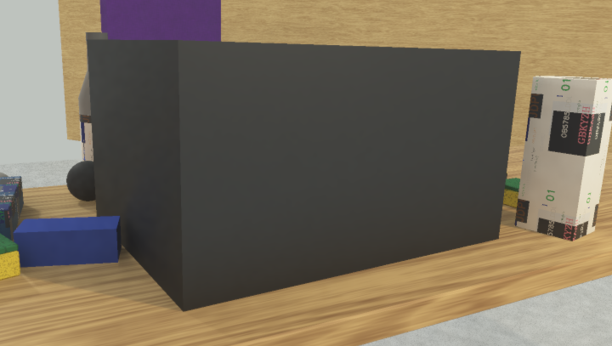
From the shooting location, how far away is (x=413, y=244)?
1.968 ft

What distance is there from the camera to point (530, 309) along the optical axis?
231.5cm

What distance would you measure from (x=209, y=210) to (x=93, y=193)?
36.6 centimetres

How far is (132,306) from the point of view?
469mm

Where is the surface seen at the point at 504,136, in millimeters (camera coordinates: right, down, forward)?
(226, -42, 647)

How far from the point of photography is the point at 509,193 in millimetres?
824

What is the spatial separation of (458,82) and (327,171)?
0.181 m

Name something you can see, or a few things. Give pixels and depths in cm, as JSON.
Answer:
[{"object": "ball", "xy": [82, 181], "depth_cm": 74.6}, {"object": "block", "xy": [68, 241], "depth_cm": 54.6}, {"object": "box", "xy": [565, 155], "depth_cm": 67.3}]

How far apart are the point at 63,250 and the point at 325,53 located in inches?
12.56

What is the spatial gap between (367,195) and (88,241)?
280 mm

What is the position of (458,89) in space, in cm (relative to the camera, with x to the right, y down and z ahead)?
(15.9, -8.7, 59.0)

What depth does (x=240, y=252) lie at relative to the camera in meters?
0.482

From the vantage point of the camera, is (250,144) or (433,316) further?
(433,316)

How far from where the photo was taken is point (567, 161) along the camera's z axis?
67.3 cm

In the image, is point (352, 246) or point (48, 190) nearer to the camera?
point (352, 246)

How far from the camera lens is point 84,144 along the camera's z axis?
810mm

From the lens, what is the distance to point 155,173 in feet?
1.604

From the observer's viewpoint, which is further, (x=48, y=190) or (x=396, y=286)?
(x=48, y=190)
